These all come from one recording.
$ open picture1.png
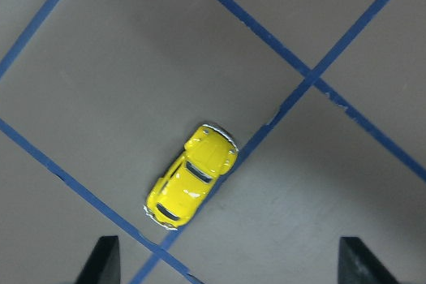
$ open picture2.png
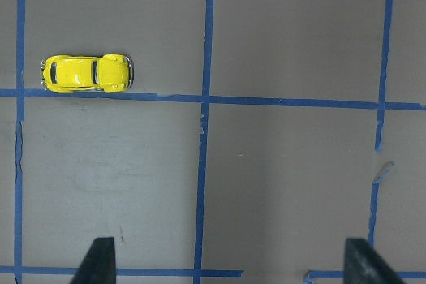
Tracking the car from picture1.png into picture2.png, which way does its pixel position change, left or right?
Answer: left
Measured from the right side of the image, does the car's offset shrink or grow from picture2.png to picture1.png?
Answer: shrink
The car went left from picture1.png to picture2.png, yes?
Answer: yes
